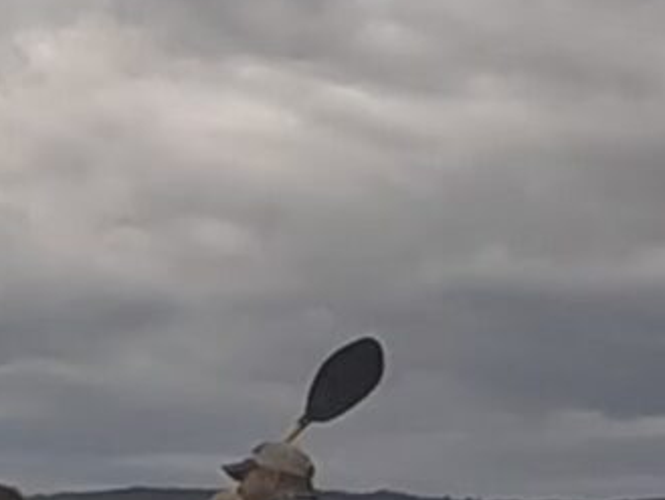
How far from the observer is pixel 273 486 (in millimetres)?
13643

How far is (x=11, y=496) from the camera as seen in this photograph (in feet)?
51.4

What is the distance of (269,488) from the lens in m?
13.6

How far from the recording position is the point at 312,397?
1701 centimetres
